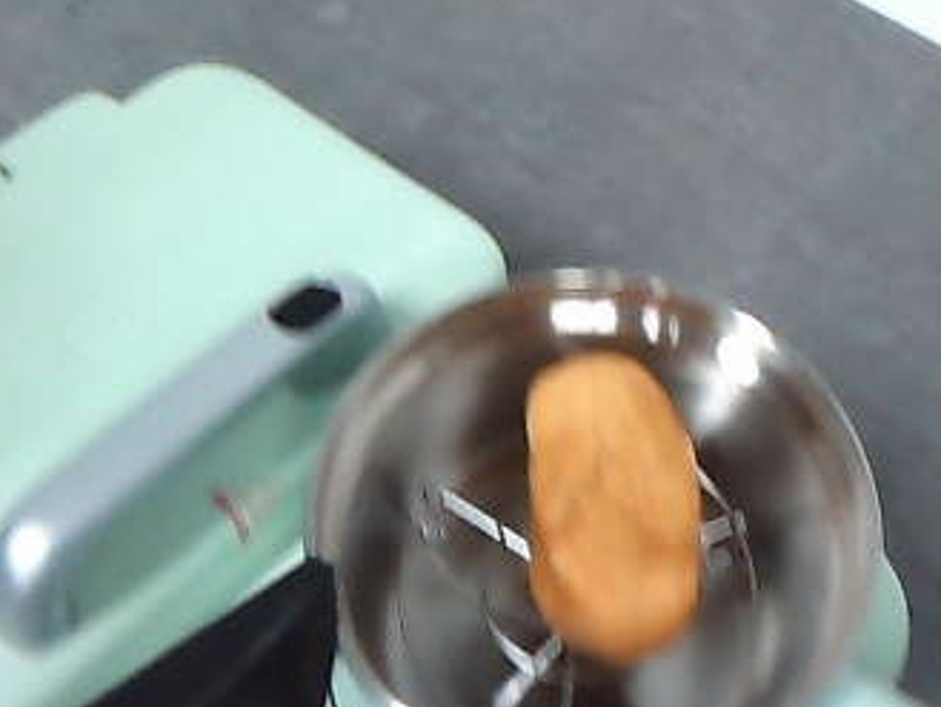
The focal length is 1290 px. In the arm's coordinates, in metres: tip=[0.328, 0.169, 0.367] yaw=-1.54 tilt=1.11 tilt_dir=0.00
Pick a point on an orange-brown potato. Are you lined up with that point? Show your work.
Orange-brown potato: at (610, 476)
Going straight down, the gripper lands: below the picture
Gap right in the picture ≈ 0.007 m
Gap up in the picture ≈ 0.139 m
Picture right, in the arm's axes = (cos(yaw), sin(yaw)) = (cos(-1.54), sin(-1.54)) = (0.031, -1.000)
Picture up, in the arm's axes = (-sin(yaw), cos(yaw)) = (1.000, 0.031)
Move = gap right · picture right + gap up · picture up = 0.007 · (0.031, -1.000) + 0.139 · (1.000, 0.031) = (0.139, -0.003) m
Target = tip + move = (0.328, 0.169) + (0.139, -0.003) = (0.467, 0.166) m
Length of the move = √(0.139² + (-0.003)²) = 0.139 m
Lined up (within 0.02 m)? 0.139 ≥ 0.02, so no
